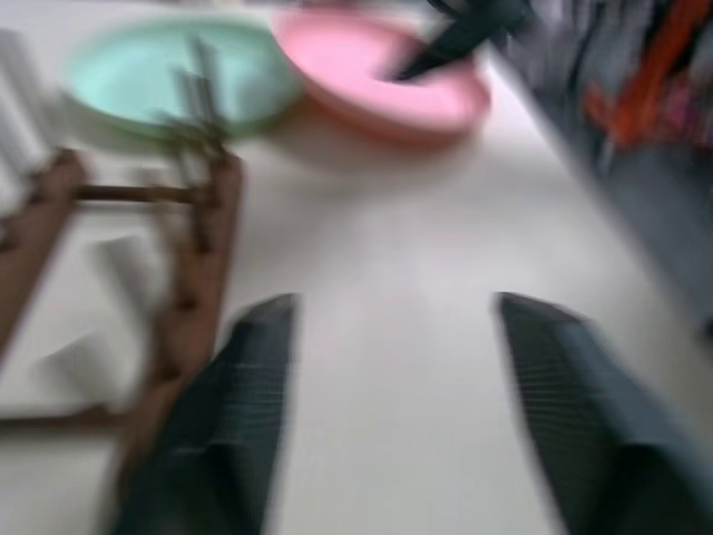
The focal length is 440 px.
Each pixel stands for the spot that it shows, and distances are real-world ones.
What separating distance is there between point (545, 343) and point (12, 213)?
31.2 centimetres

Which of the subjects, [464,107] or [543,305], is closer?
[543,305]

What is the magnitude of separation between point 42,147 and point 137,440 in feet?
0.845

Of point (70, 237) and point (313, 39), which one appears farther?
point (313, 39)

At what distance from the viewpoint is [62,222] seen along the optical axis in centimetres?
26.7

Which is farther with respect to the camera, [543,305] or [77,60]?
[77,60]

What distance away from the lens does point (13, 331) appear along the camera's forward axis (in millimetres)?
219

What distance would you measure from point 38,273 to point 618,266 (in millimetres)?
350

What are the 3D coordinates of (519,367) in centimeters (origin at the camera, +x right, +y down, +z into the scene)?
(3.4, 2.0, 9.2)

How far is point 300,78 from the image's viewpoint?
1.108ft

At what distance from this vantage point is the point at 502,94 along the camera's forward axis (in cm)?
43.0

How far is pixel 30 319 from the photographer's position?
0.740ft

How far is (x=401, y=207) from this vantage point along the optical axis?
30.6cm

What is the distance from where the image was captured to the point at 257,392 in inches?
2.77

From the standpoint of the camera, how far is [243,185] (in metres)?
0.307

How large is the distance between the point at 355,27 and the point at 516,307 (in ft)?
1.470

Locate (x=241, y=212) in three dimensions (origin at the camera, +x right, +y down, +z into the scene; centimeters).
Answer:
(-7.8, -3.9, 29.1)

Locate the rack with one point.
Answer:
(188, 255)
